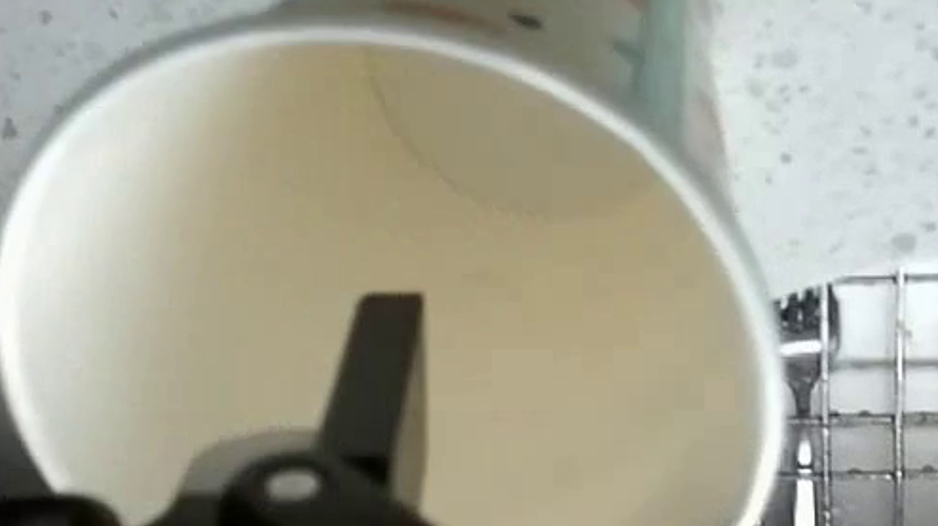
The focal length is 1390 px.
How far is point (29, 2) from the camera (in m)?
0.262
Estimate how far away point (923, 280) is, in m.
0.511
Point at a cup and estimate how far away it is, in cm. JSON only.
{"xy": [433, 131], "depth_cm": 25.3}
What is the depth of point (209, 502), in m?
0.119
